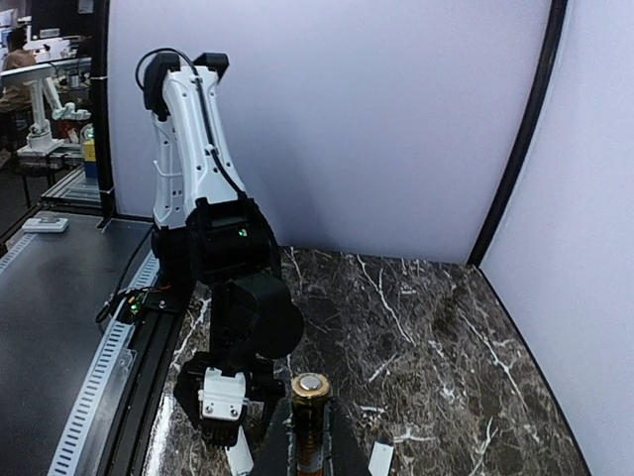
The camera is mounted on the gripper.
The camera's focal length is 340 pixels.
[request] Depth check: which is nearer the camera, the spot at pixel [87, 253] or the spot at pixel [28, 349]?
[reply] The spot at pixel [28, 349] is closer to the camera.
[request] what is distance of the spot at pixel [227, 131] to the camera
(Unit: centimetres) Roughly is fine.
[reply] About 70 centimetres.
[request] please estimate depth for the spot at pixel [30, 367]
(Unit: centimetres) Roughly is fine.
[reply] Maybe 39 centimetres.
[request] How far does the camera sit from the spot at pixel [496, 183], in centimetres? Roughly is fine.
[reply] 80 centimetres from the camera.
